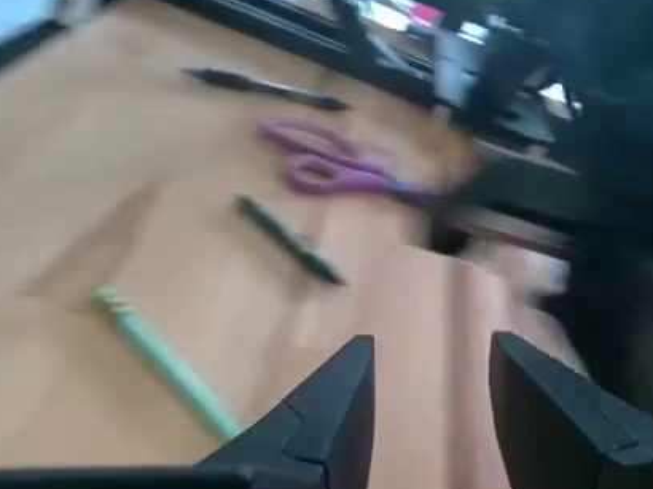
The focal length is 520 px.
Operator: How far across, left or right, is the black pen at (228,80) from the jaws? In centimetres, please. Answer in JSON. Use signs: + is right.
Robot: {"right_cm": -13.3}
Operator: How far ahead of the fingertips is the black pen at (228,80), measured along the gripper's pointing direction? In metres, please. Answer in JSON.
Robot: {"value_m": 0.344}
